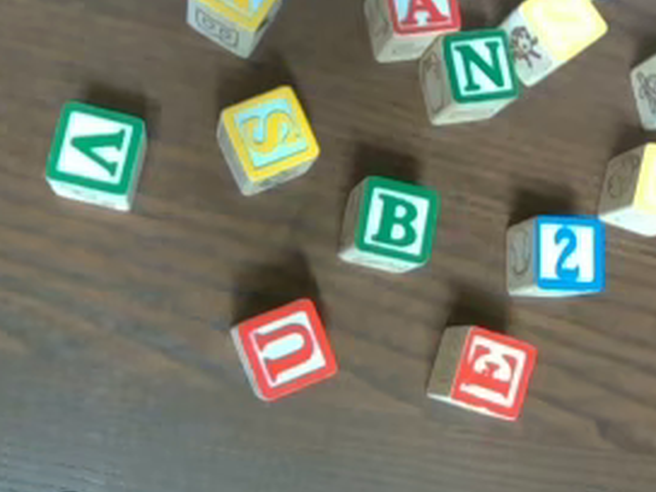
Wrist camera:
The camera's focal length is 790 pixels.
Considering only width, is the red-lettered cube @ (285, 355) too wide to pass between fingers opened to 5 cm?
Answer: No
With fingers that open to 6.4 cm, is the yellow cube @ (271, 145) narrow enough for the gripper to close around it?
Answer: Yes
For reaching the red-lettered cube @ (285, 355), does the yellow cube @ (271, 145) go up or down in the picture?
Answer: down
